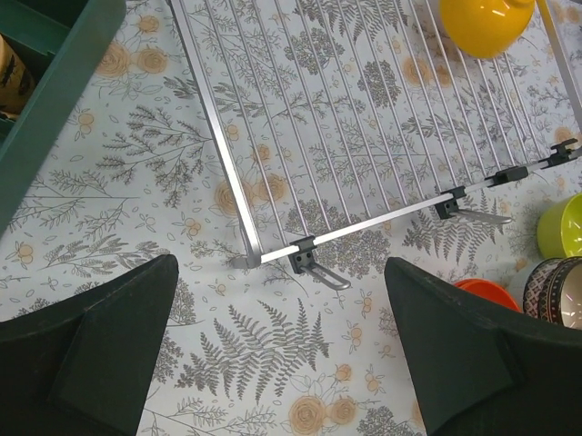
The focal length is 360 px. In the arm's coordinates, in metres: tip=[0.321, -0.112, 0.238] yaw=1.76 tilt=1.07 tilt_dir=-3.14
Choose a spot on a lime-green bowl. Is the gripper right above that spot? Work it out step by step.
Lime-green bowl: pixel (560, 222)
Where the gripper would land: (212, 271)
Offset right in the picture ≈ 0.406 m
Offset up in the picture ≈ 0.062 m
Picture right, in the arm's axes = (cos(yaw), sin(yaw)) = (cos(1.76), sin(1.76)) = (-0.188, 0.982)
Picture up, in the arm's axes = (-sin(yaw), cos(yaw)) = (-0.982, -0.188)
Move = offset right × picture right + offset up × picture up = 0.406 × (-0.188, 0.982) + 0.062 × (-0.982, -0.188) = (-0.137, 0.387) m
New position = tip + move = (0.321, -0.112) + (-0.137, 0.387) = (0.184, 0.275) m
Distance to move = √((-0.137)² + 0.387²) = 0.411 m
Lined up (within 0.02 m)? 0.411 ≥ 0.02, so no
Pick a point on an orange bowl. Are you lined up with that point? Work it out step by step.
Orange bowl: pixel (482, 288)
Where the gripper would land: (212, 271)
Offset right in the picture ≈ 0.271 m
Offset up in the picture ≈ -0.016 m
Picture right, in the arm's axes = (cos(yaw), sin(yaw)) = (cos(1.76), sin(1.76)) = (-0.188, 0.982)
Picture up, in the arm's axes = (-sin(yaw), cos(yaw)) = (-0.982, -0.188)
Move = offset right × picture right + offset up × picture up = 0.271 × (-0.188, 0.982) + (-0.016) × (-0.982, -0.188) = (-0.035, 0.269) m
New position = tip + move = (0.321, -0.112) + (-0.035, 0.269) = (0.286, 0.157) m
Distance to move = √((-0.035)² + 0.269²) = 0.271 m
Lined up (within 0.02 m)? 0.271 ≥ 0.02, so no
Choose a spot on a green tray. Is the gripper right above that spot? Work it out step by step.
Green tray: pixel (77, 32)
Where the gripper would land: (212, 271)
Offset right in the picture ≈ -0.119 m
Offset up in the picture ≈ 0.176 m
Picture right, in the arm's axes = (cos(yaw), sin(yaw)) = (cos(1.76), sin(1.76)) = (-0.188, 0.982)
Picture up, in the arm's axes = (-sin(yaw), cos(yaw)) = (-0.982, -0.188)
Move = offset right × picture right + offset up × picture up = -0.119 × (-0.188, 0.982) + 0.176 × (-0.982, -0.188) = (-0.150, -0.150) m
New position = tip + move = (0.321, -0.112) + (-0.150, -0.150) = (0.171, -0.262) m
Distance to move = √((-0.150)² + (-0.150)²) = 0.212 m
Lined up (within 0.02 m)? 0.212 ≥ 0.02, so no
